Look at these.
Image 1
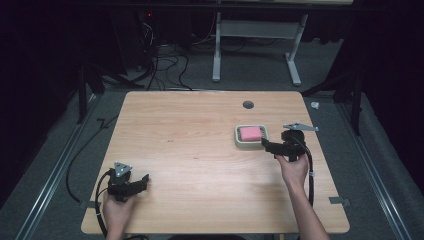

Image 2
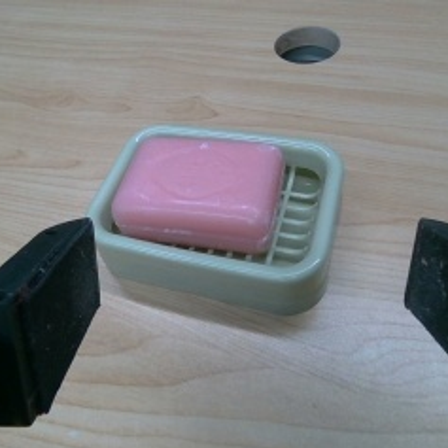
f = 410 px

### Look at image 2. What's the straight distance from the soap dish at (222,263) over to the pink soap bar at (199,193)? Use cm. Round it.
My estimate is 3cm.

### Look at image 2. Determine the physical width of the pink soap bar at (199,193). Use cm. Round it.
It's about 8cm across.

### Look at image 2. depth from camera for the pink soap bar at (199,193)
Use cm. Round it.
I'd say 19cm.

